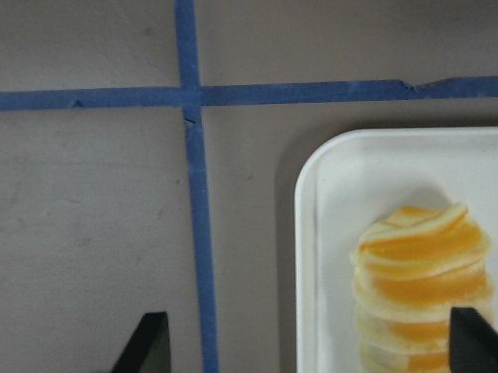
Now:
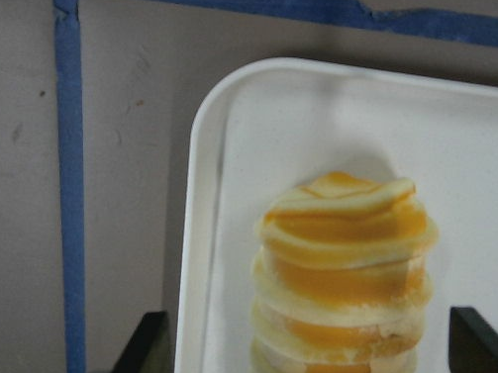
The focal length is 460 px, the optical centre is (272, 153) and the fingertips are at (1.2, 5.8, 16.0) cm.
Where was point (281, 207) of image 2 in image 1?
[371, 238]
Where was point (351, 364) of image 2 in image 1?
[443, 351]
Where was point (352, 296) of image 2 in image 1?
[436, 297]
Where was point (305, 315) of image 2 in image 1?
[403, 316]
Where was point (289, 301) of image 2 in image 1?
[389, 308]
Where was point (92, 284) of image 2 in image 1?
[222, 324]
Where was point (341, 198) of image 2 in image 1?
[415, 225]
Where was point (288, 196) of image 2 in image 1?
[373, 230]
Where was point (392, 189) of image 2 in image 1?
[451, 213]
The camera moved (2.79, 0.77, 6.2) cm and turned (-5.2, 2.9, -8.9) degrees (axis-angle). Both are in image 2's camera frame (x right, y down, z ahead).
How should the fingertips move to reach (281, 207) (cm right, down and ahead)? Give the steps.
In image 1: (371, 238)
Lens distortion: small
Corrected for the turn = (371, 238) rotated by (5.2, -2.9, 8.9) degrees = (335, 207)
Parallax in x = 335 − 281 = 54 px
Pixels from centre = 335 − 272 = 63 px
Depth = (focal length × move right − pixels from centre × move ahead) / parallax = (460 × 2.79 − 63 × 6.2) / 54 = (1283.4 − 390.6) / 54 = 892.8 / 54 = 16.5 cm
Right of the camera = (x − centre x) × depth / focal length = (281 − 272) × 16.5 / 460 = 0.3 cm
Down from the camera = (y − centre y) × depth / focal length = (207 − 153) × 16.5 / 460 = 1.9 cm
Offset = (right, down, depth) − fingertips = (0.3, 1.9, 16.5) − (1.2, 5.8, 16.0) = (-0.9, -3.9, 0.5) cm
Is that point where the fingertips would close? no
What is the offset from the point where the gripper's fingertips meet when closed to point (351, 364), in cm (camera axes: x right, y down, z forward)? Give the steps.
In image 1: (443, 351)
Lens distortion: small
Corrected for the turn = (443, 351) rotated by (5.2, -2.9, 8.9) degrees = (384, 322)
Parallax in y = 322 − 364 = -42 px
Pixels from centre = 322 − 153 = 169 px
Depth = (focal length × move down − pixels from centre × move ahead) / parallax = (460 × 0.77 − 169 × 6.2) / (-42) = (354.2 − 1047.8) / (-42) = -693.6 / (-42) = 16.5 cm
Right of the camera = (x − centre x) × depth / focal length = (351 − 272) × 16.5 / 460 = 2.8 cm
Down from the camera = (y − centre y) × depth / focal length = (364 − 153) × 16.5 / 460 = 7.6 cm
Offset = (right, down, depth) − fingertips = (2.8, 7.6, 16.5) − (1.2, 5.8, 16.0) = (1.6, 1.8, 0.5) cm
Is that point where the fingertips would close? no
